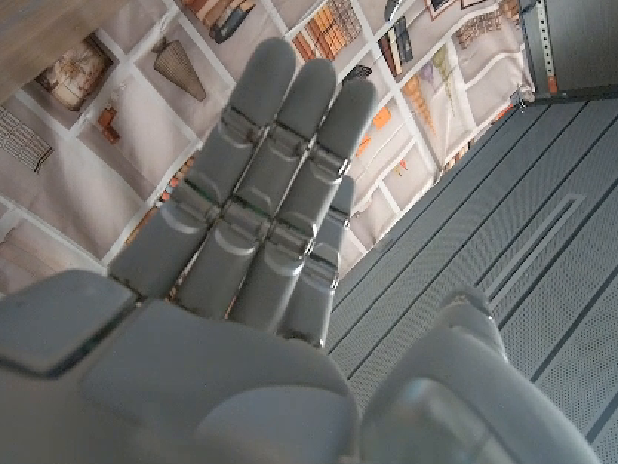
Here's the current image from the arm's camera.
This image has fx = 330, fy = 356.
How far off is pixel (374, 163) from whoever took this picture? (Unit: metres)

1.010m

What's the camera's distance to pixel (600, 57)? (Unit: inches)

75.8in

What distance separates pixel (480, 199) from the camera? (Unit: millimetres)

2011mm

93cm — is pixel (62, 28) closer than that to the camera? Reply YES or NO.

YES

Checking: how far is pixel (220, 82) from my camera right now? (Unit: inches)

30.1in

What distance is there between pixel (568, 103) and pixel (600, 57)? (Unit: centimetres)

27.3cm

